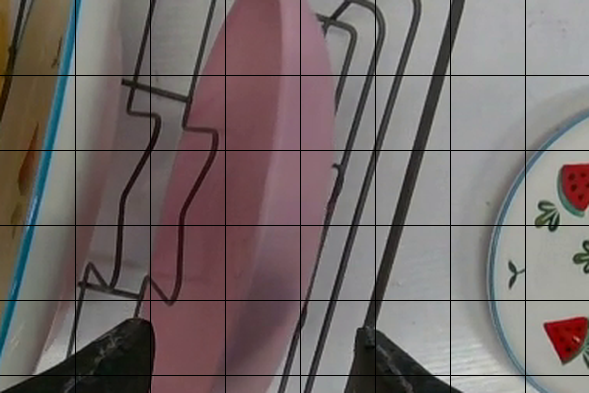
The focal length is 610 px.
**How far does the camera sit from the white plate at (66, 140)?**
about 14.6 centimeters

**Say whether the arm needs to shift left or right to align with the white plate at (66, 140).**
left

